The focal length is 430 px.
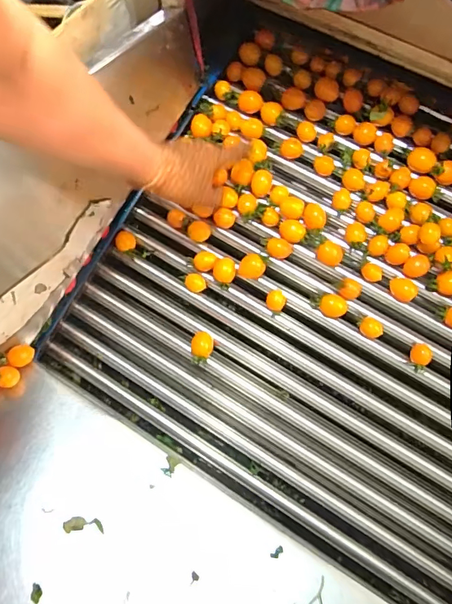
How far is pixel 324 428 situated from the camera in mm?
537

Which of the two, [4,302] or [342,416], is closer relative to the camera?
[4,302]

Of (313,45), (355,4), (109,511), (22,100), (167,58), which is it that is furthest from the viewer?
(313,45)

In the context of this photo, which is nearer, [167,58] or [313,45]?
[167,58]

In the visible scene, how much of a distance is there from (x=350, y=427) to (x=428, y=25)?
46.0 centimetres

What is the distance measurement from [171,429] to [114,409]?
0.081 metres

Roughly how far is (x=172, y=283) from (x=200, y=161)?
7.30 inches

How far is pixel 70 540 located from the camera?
0.435m

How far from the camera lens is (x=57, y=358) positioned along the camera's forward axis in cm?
58.3

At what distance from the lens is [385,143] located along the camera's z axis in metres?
0.555

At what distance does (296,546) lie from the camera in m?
0.461

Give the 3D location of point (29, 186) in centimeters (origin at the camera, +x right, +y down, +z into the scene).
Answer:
(-20.9, -12.3, 45.6)

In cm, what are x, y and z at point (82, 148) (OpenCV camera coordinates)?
(-11.1, -11.9, 33.3)

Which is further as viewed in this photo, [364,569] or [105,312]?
[105,312]

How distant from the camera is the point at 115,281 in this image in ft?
1.954

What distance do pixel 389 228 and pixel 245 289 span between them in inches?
7.74

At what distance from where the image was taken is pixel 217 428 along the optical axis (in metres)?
0.549

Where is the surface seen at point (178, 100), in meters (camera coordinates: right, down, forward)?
(-0.060, -0.257, 0.548)

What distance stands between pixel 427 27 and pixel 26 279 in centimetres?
51.9

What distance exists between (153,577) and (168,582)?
0.016 meters

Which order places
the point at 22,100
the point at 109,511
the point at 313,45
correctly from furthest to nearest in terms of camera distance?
1. the point at 313,45
2. the point at 109,511
3. the point at 22,100

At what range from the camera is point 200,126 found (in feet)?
1.915

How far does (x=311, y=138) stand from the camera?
57.6 cm
